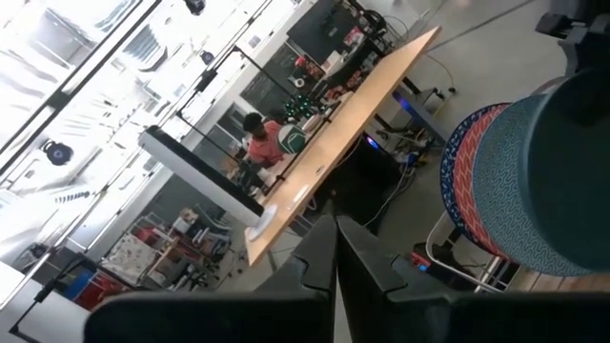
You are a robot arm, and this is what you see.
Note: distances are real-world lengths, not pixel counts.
Tell me how far it is between the spot at pixel x=324, y=186 and the spot at pixel x=165, y=205. Use a full sentence.
The vector from the spot at pixel x=324, y=186 to the spot at pixel x=165, y=205 has a length of 3.26 m.

At what distance from the camera does the spot at pixel x=324, y=186 appear? Use a full sentence.
From where the picture was taken, the spot at pixel x=324, y=186 is about 2.23 m away.

Please tell me the depth of the spot at pixel x=295, y=165 as seen from the camera. Use a full sentence.
From where the picture was taken, the spot at pixel x=295, y=165 is about 2.33 m away.

